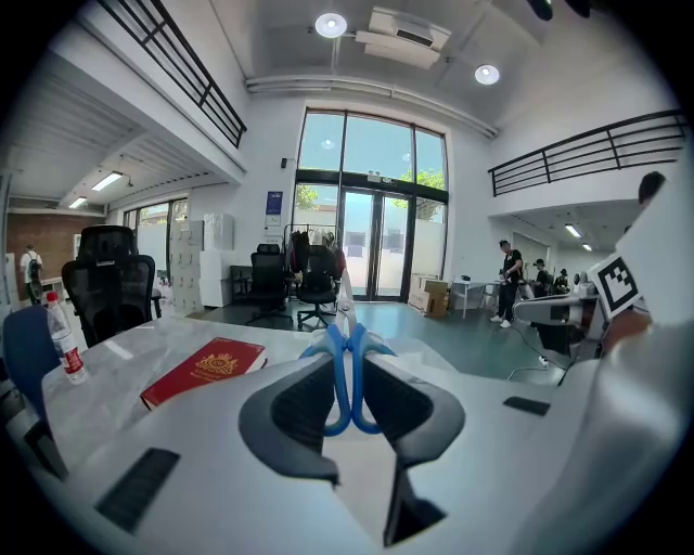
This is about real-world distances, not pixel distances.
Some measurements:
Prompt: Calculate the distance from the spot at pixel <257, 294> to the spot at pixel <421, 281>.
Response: 279 centimeters

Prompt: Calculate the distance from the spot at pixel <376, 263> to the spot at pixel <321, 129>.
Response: 324 centimeters

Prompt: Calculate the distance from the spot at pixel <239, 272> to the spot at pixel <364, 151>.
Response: 354 centimeters

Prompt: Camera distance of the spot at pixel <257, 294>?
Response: 196 centimeters

